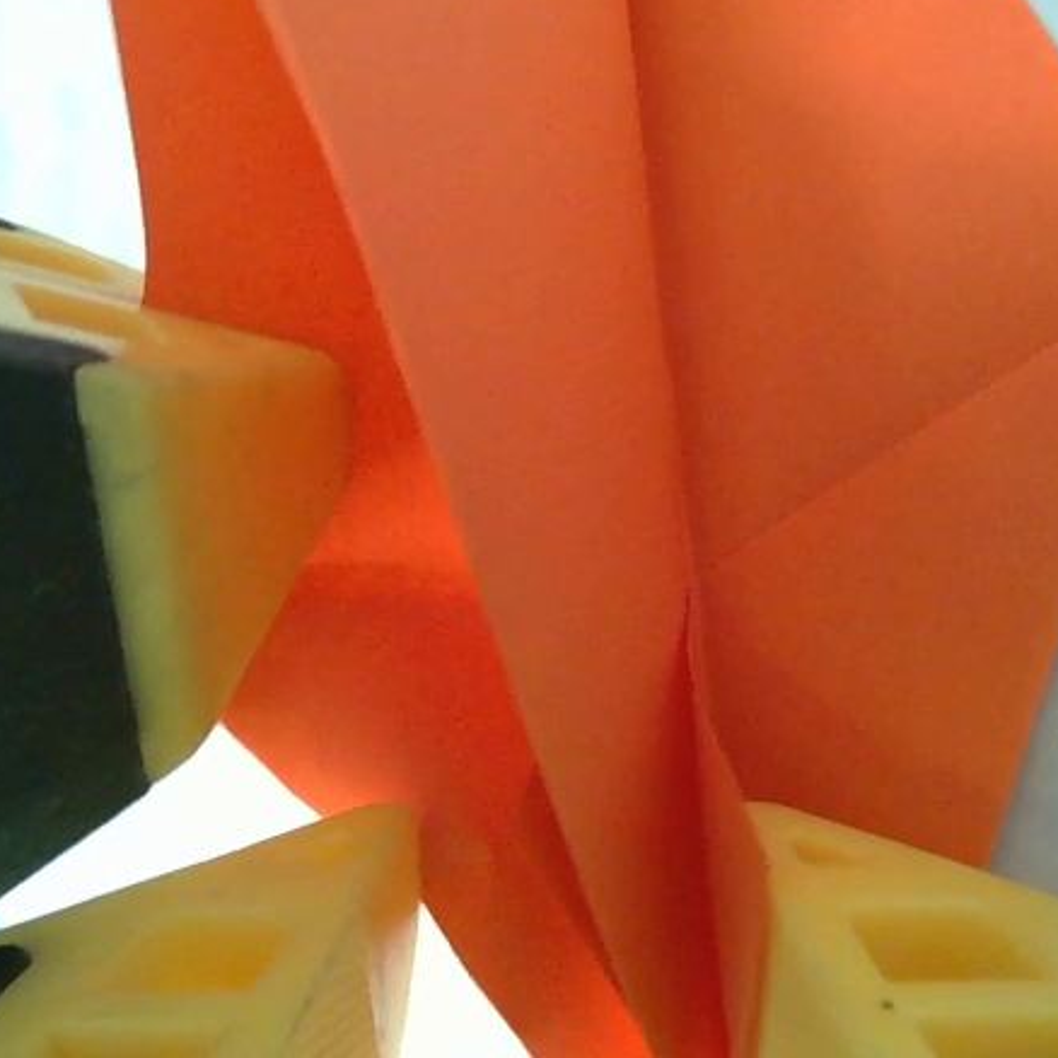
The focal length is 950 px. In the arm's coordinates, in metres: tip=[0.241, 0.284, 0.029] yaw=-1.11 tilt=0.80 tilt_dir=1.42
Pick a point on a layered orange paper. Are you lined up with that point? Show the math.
Layered orange paper: pixel (718, 242)
Where the gripper would land, going straight down: (572, 847)
Offset right in the image ≈ 0.007 m
Offset up in the image ≈ 0.060 m
Image right, in the arm's axes = (cos(yaw), sin(yaw)) = (cos(-1.11), sin(-1.11)) = (0.445, -0.896)
Image up, in the arm's axes = (-sin(yaw), cos(yaw)) = (0.896, 0.445)
Move = offset right × image right + offset up × image up = 0.007 × (0.445, -0.896) + 0.060 × (0.896, 0.445) = (0.057, 0.020) m
Goal = tip + move = (0.241, 0.284) + (0.057, 0.020) = (0.298, 0.304) m
Length of the move = √(0.057² + 0.020²) = 0.060 m
Lined up (within 0.02 m)? 0.060 ≥ 0.02, so no
